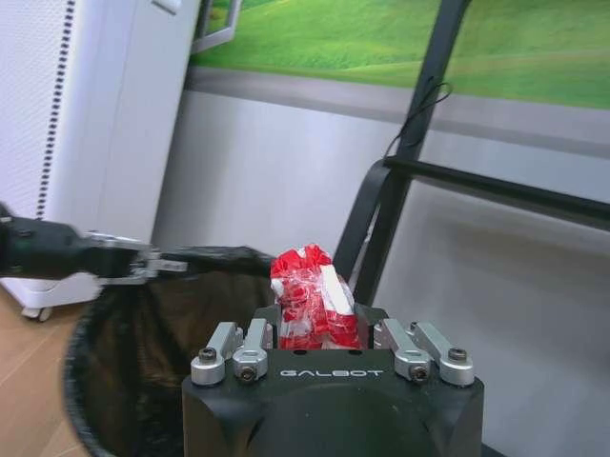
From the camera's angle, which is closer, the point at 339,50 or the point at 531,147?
the point at 531,147

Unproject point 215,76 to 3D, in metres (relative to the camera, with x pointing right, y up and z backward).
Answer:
(-0.272, 0.503, -1.205)

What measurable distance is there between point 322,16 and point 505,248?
735 millimetres

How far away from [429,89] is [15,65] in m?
0.930

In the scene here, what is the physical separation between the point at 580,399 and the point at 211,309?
2.298 feet

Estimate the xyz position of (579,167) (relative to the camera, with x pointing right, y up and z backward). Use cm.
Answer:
(50.6, 11.6, -66.7)

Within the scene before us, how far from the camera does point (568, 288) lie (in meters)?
0.682

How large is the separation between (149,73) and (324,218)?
0.559 metres

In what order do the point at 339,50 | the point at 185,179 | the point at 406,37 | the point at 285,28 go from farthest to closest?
the point at 185,179
the point at 285,28
the point at 339,50
the point at 406,37

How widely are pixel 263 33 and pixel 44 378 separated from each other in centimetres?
103.1

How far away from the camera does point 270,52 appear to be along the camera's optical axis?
3.543ft

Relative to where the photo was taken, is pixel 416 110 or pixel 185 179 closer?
pixel 416 110

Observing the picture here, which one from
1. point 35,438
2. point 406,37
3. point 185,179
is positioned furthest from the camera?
point 185,179

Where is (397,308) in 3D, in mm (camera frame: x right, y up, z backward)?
(231, -184, -882)

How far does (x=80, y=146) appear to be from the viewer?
0.814m

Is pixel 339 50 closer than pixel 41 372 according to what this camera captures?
No

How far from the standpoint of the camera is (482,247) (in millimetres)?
764

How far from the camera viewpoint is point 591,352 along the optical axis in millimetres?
664

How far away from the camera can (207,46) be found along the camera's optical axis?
1219 mm

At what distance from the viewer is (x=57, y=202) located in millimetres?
817

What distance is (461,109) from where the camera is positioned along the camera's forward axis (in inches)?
30.92

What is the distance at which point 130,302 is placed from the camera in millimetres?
367

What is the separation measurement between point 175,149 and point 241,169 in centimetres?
31.9
